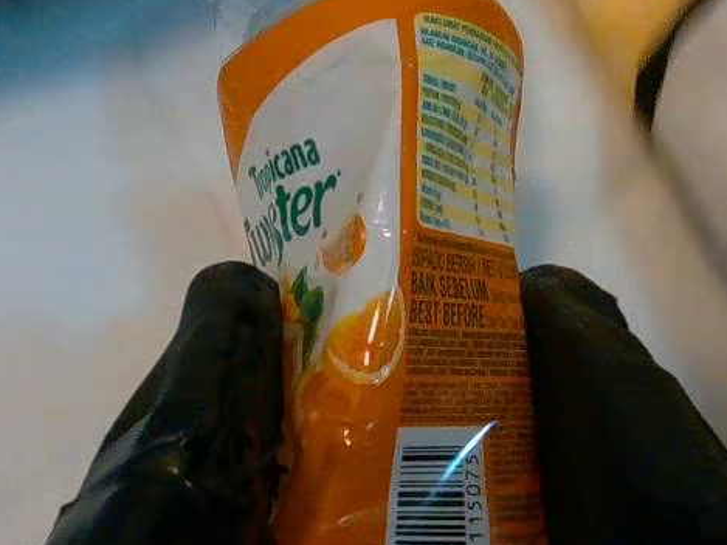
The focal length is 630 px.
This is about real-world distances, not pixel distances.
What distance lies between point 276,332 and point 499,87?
0.165 ft

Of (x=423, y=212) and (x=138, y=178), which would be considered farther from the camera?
(x=138, y=178)

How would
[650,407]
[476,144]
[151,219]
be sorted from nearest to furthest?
1. [650,407]
2. [476,144]
3. [151,219]

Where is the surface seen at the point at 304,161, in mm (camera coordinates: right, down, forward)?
(-8, -15, 86)

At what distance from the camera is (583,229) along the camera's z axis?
0.153 m

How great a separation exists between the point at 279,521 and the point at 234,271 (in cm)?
3.4

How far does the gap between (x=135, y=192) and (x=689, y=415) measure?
4.66 inches

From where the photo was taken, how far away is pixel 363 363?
0.253ft

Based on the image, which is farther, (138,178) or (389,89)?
(138,178)

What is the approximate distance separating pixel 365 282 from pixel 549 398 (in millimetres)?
27

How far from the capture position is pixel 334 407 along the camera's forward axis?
76 millimetres

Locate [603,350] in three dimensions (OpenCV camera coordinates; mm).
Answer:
(28, 9, 75)

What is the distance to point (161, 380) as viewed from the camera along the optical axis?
73 mm

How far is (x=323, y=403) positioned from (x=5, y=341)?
0.306 feet

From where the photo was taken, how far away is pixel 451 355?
0.079 metres

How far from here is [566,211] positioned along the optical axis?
15.5 centimetres

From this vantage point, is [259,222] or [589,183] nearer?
[259,222]

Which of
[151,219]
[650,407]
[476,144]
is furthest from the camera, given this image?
[151,219]

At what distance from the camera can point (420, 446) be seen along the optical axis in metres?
0.074

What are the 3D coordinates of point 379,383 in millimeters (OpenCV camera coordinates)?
(2, 13, 76)

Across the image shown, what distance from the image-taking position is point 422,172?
0.081 meters

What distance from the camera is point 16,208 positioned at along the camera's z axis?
14.2cm

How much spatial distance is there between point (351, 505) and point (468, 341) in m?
0.024
